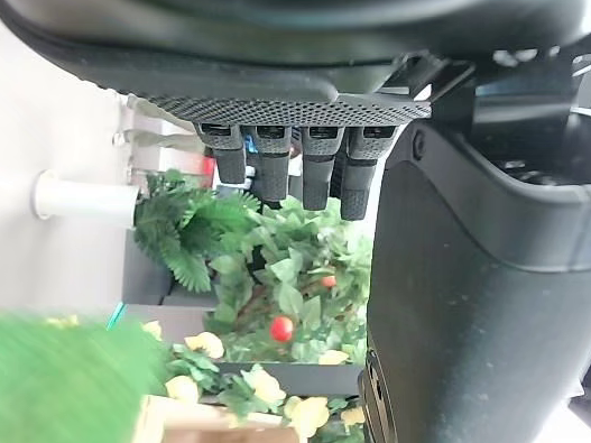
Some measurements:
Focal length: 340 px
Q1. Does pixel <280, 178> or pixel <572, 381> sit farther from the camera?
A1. Pixel <280, 178>

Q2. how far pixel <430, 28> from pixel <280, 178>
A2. Approximately 13 cm

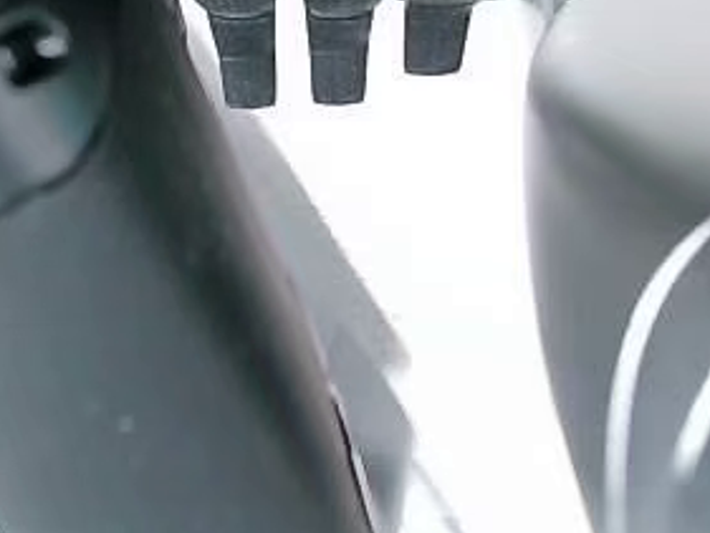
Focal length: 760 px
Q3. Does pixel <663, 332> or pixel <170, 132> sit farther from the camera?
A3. Pixel <663, 332>

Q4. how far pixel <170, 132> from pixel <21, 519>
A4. Approximately 4 cm

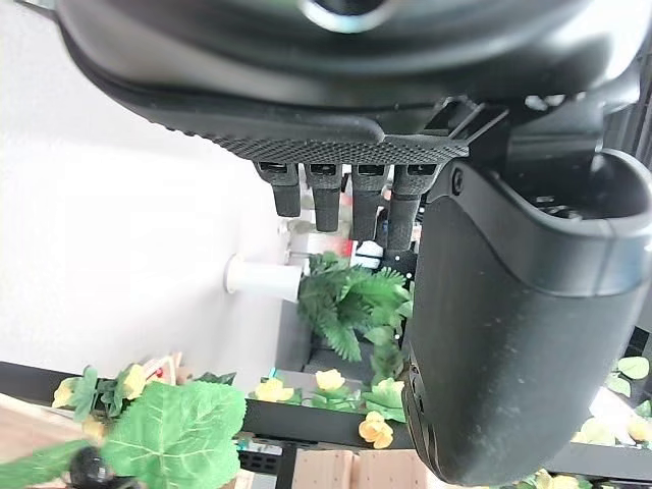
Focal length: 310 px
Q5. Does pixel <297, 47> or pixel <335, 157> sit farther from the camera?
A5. Pixel <335, 157>

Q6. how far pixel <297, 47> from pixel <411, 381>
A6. Approximately 10 cm

